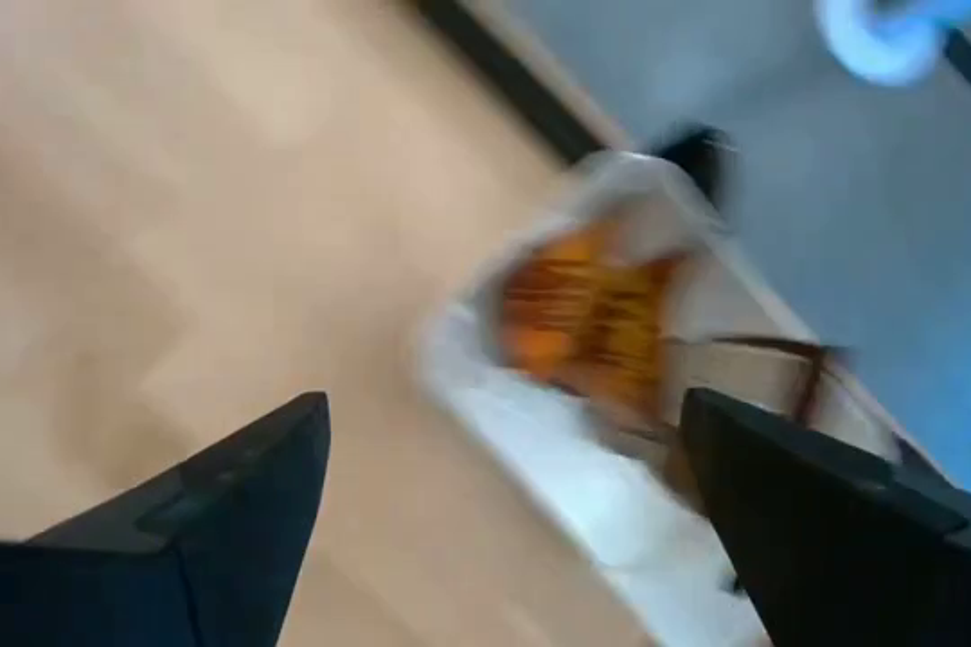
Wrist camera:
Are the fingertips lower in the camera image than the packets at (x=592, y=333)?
Yep.
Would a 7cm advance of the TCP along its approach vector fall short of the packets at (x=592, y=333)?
Yep.
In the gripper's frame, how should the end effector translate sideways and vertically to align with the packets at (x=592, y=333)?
Right: 4.6cm, down: 2.5cm.
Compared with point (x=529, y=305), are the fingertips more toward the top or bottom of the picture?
Bottom.
